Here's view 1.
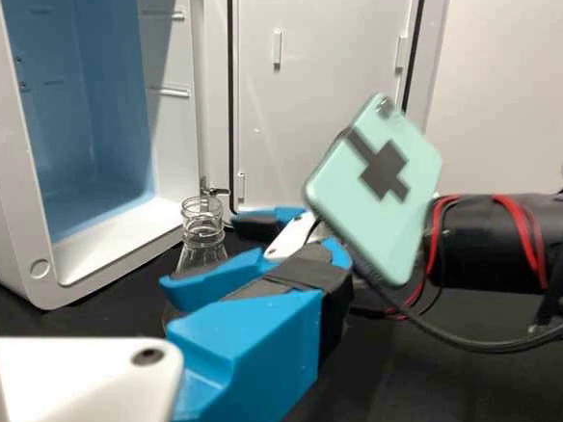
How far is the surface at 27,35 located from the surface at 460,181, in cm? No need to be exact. 65
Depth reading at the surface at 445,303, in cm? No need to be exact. 47
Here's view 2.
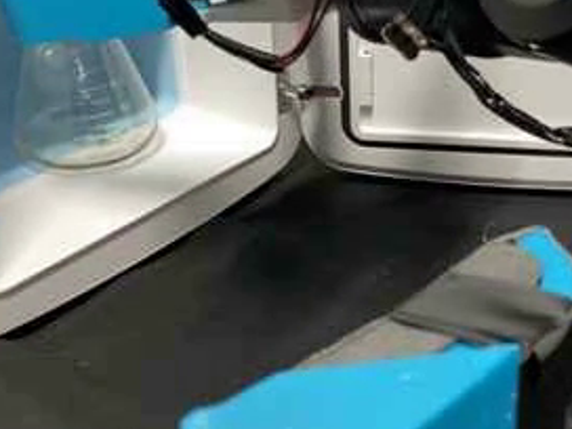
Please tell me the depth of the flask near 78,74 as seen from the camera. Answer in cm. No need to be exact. 57
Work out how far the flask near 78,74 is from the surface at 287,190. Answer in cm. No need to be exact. 14
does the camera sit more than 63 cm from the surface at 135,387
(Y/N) N
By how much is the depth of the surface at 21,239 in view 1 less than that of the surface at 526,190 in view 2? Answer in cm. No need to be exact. 20
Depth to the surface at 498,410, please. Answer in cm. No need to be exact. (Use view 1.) 35
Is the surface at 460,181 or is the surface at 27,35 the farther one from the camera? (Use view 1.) surface at 460,181
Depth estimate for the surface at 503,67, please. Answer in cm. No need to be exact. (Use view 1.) 63
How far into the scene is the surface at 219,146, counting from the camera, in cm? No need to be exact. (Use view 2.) 59
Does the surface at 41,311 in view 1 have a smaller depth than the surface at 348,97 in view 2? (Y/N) Y
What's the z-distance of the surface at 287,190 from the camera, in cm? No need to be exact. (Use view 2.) 59
